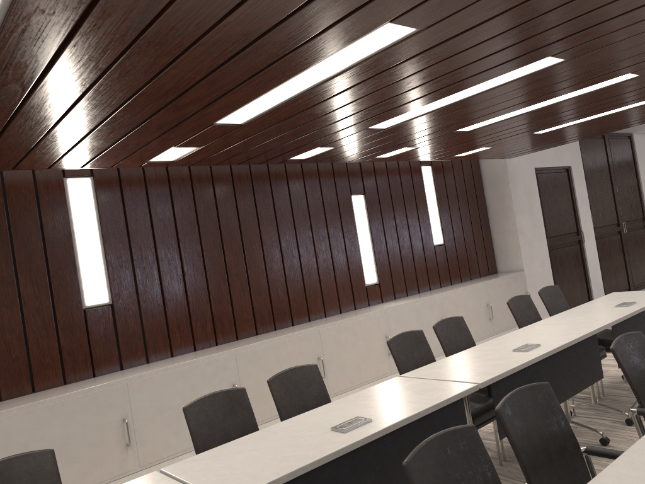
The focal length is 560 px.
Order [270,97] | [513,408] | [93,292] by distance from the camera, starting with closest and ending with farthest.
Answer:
[513,408]
[270,97]
[93,292]

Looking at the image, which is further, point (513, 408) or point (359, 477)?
point (359, 477)

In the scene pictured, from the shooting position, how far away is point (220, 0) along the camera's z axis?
1853 mm

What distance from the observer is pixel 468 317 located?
6.85 metres

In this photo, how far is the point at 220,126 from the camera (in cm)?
348

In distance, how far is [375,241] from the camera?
658 cm

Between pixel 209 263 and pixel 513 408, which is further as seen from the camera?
pixel 209 263

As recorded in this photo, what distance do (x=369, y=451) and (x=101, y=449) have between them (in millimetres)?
2461

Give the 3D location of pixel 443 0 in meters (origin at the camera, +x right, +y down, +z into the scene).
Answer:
(0.46, -0.92, 2.14)

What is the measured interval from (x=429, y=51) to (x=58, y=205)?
3166 mm

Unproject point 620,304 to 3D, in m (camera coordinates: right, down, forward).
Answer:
(2.42, 0.50, 4.54)

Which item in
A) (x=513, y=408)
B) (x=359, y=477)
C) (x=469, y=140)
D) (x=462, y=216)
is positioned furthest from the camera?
(x=462, y=216)

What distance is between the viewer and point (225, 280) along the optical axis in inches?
207

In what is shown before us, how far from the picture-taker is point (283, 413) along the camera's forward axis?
316 centimetres

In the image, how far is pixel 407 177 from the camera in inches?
279

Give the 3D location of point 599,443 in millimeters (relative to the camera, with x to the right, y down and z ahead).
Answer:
(1895, 1376, 3824)

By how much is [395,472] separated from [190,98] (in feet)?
6.71

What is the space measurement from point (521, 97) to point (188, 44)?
2726 mm

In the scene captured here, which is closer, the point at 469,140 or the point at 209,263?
the point at 209,263

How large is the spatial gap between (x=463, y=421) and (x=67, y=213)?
3372 millimetres

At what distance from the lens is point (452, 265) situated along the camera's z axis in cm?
744

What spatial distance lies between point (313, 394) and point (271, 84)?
1.79 m

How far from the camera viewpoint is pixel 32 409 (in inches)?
148
